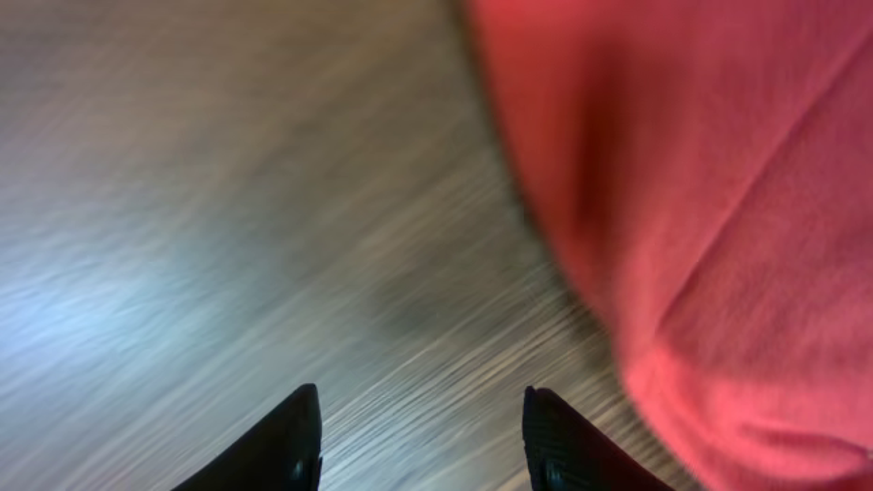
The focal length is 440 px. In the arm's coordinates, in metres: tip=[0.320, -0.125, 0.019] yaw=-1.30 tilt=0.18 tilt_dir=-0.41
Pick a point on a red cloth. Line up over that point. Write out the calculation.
Red cloth: pixel (684, 107)
Where the gripper would land: (420, 340)
Error right in the image ≈ 0.065 m
Error up in the image ≈ 0.063 m
Image right, in the arm's axes = (cos(yaw), sin(yaw)) = (cos(-1.30), sin(-1.30)) = (0.267, -0.964)
Image up, in the arm's axes = (-sin(yaw), cos(yaw)) = (0.964, 0.267)
Move = error right × image right + error up × image up = 0.065 × (0.267, -0.964) + 0.063 × (0.964, 0.267) = (0.078, -0.046) m
Target = tip + move = (0.320, -0.125) + (0.078, -0.046) = (0.398, -0.171) m
Distance to move = √(0.078² + (-0.046)²) = 0.091 m
Lined up to begin with (within 0.02 m)? 0.091 ≥ 0.02, so no
